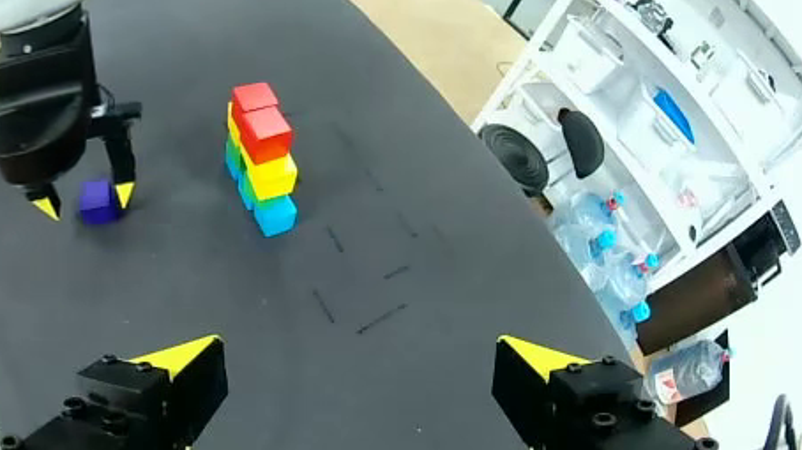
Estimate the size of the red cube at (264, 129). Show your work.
Actual size ≈ 4.0 cm
Opposite edges: (257, 109), (274, 158)
Size in the image = sqrt((274 - 257)^2 + (158 - 109)^2) = 52 px
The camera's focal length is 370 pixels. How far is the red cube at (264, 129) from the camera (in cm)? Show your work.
Distance = focal length * actual size / size in the image = 370 * 4.0 / 52 = 28.5 cm
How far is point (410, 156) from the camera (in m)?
0.47
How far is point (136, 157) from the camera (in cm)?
33.7
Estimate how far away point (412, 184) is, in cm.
44.8
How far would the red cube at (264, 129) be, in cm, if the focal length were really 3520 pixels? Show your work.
Distance = focal length * actual size / size in the image = 3520 * 4.0 / 52 = 270.8 cm
